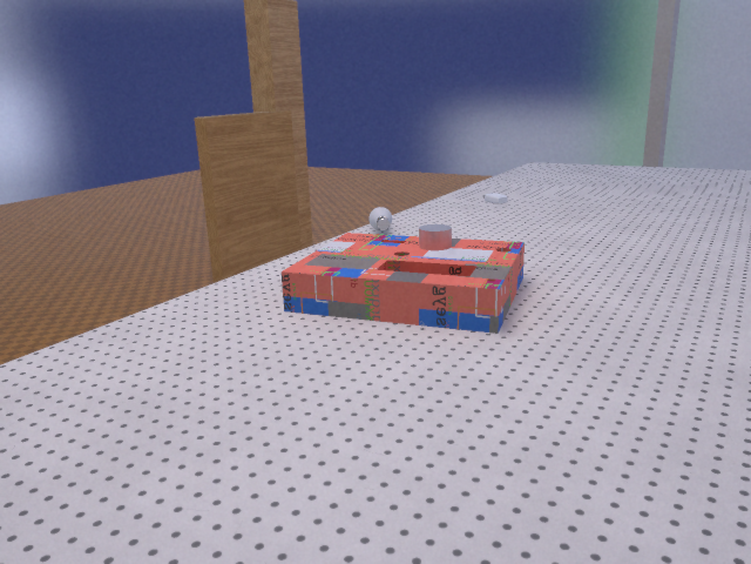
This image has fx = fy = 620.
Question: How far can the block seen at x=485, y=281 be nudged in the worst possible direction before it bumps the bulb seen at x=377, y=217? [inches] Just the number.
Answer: 4.5

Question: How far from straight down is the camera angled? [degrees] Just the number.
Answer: 72

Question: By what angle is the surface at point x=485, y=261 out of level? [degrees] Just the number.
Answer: 0

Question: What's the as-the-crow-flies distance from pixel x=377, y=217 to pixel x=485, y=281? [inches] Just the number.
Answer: 11.5

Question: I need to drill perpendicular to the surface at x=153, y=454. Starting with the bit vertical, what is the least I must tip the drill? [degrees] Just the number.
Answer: 0

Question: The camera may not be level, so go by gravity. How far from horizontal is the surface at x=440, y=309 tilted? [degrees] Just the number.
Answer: 90

